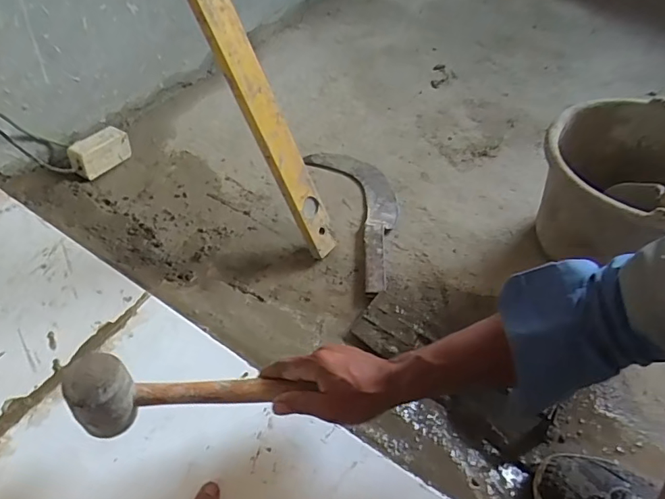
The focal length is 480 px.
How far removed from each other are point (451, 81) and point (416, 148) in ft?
0.83

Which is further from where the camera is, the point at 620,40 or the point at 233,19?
the point at 620,40

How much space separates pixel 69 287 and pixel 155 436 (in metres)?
0.27

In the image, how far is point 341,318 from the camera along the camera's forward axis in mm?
711

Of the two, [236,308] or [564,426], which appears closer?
[564,426]

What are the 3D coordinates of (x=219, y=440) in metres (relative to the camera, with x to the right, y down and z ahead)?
(-0.134, 0.226, 0.562)

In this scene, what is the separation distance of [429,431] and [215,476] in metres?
0.26

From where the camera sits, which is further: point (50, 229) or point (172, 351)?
point (50, 229)

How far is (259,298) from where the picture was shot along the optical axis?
73.2cm

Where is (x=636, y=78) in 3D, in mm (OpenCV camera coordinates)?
(758, -425, 1191)

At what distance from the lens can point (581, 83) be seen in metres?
1.12

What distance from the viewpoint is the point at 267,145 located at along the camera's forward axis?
687 mm

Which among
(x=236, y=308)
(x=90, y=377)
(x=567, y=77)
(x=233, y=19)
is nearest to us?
(x=90, y=377)

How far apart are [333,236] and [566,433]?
0.43 meters

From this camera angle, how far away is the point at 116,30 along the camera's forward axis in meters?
0.87

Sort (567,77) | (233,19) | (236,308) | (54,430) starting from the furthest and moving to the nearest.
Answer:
(567,77)
(236,308)
(233,19)
(54,430)

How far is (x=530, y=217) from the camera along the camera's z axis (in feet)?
2.75

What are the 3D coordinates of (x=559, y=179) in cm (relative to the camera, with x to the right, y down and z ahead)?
(30.7, -9.5, 64.6)

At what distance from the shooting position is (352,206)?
86.2cm

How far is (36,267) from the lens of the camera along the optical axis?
712 mm

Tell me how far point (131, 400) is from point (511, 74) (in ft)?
3.45

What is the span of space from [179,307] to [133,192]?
0.30 meters

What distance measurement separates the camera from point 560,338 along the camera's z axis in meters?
0.43
